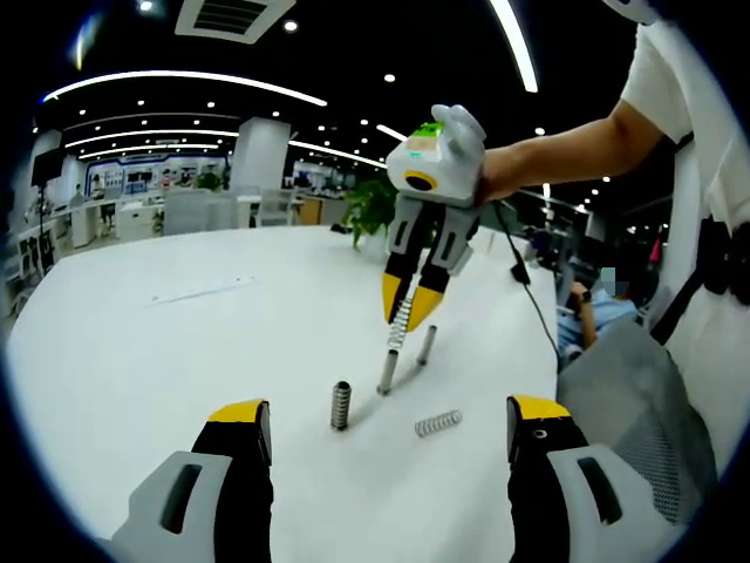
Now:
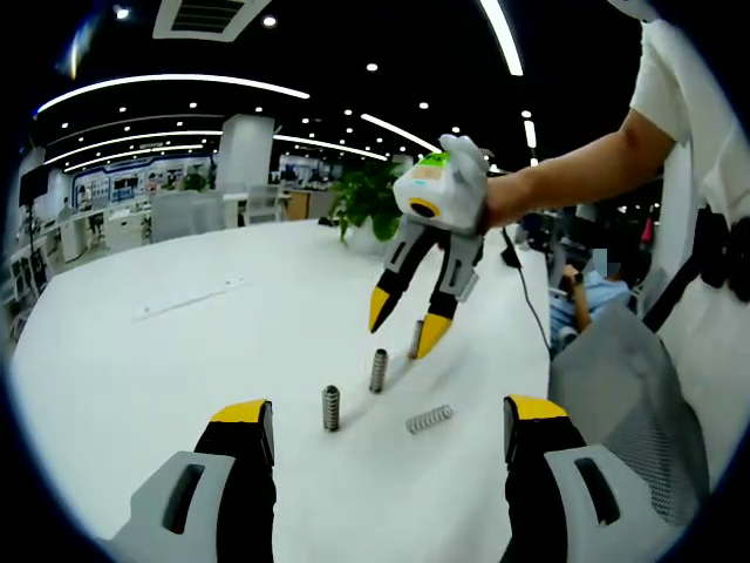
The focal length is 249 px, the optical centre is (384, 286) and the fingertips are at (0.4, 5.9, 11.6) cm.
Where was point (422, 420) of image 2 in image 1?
[431, 424]
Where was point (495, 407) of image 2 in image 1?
[499, 412]
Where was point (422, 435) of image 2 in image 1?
[430, 439]
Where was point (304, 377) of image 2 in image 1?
[310, 378]
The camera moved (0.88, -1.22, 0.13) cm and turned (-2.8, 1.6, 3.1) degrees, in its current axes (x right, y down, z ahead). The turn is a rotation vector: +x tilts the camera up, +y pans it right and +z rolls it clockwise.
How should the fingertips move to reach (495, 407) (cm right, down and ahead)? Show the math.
In image 1: (499, 412)
Lens distortion: too large to triangulate
Depth ≈ 26.0 cm
Right of the camera ≈ 13.7 cm
Down from the camera ≈ 14.9 cm
Offset = (right, down, depth) - fingertips = (13.7, 14.9, 26.0) - (0.4, 5.9, 11.6) = (13.3, 9.0, 14.4) cm
Is that point where the fingertips would close? no
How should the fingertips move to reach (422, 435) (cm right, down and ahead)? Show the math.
In image 1: (430, 439)
Lens distortion: large, but it mostly cancels out here
Corrected for the turn = (430, 439) rotated by (2.8, -1.6, -3.1) degrees = (429, 420)
Shift in y = 420 - 435 = -15 px
Pixels from centre = 420 - 286 = 134 px
Depth = (focal length * move down - pixels from centre * move ahead) / shift = (249 * (-1.22) - 134 * 0.13) / (-15) = (-303.78 - 17.42) / (-15) = -321.2 / (-15) = 21.4 cm
Right of the camera ≈ 3.8 cm
Down from the camera ≈ 14.8 cm
Offset = (right, down, depth) - fingertips = (3.8, 14.8, 21.4) - (0.4, 5.9, 11.6) = (3.4, 8.9, 9.8) cm
Is that point where the fingertips would close? no
